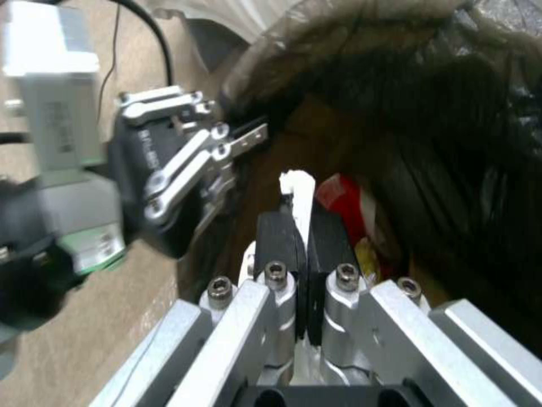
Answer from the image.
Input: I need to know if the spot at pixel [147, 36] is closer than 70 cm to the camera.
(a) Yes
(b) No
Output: (b) No
